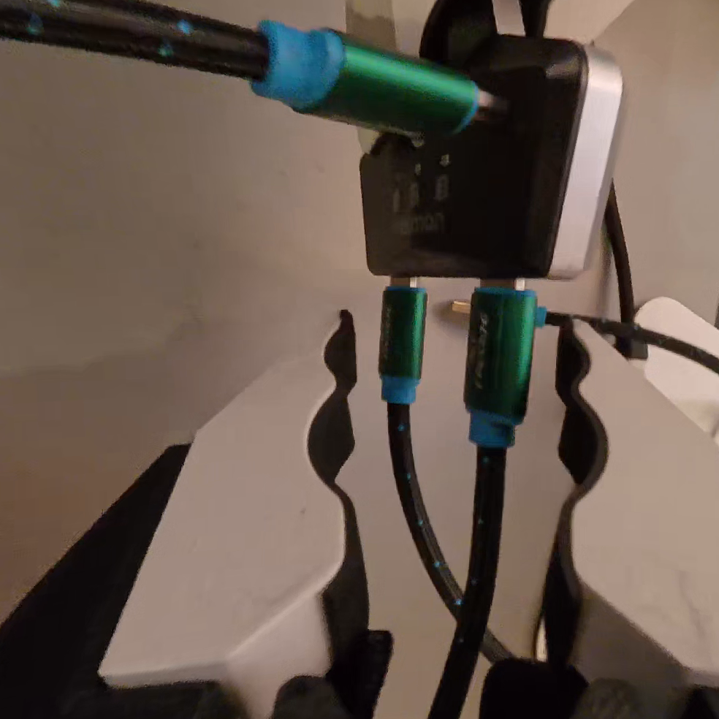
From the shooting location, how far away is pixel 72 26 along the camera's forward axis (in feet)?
0.242

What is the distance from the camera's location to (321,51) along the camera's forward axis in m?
0.087

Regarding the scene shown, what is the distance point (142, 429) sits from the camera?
233mm

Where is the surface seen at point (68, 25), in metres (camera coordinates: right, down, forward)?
(-0.031, -0.037, 0.073)

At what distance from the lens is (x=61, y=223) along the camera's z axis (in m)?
0.230

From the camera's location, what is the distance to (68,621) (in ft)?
0.235

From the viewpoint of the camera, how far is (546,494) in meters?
0.287

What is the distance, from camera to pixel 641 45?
0.329 m

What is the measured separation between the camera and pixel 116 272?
23.4 centimetres

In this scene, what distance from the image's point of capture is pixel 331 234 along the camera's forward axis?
0.261m
